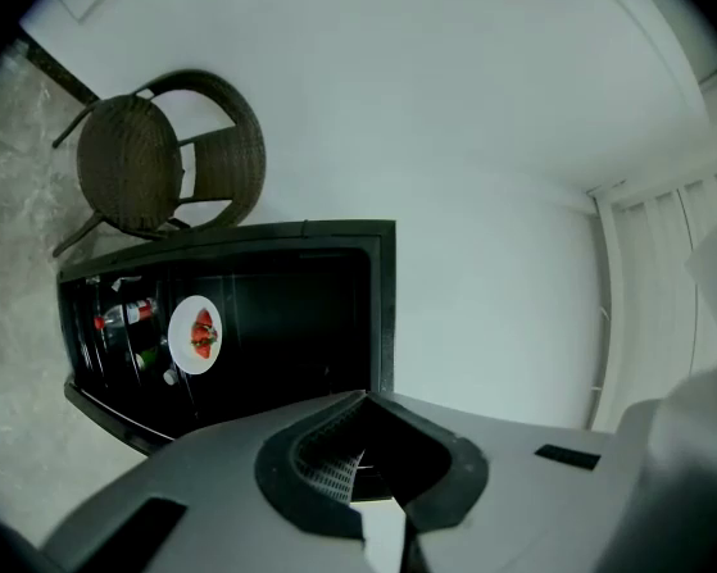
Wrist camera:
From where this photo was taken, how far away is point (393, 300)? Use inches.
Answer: About 9.9 inches.
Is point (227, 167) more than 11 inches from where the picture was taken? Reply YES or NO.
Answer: YES
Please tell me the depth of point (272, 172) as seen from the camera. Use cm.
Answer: 81.2 centimeters.
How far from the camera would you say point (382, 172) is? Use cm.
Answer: Estimated at 83.8 centimeters.
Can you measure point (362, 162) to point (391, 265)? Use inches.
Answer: Close to 31.7 inches.
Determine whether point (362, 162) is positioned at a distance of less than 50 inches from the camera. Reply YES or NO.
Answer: YES
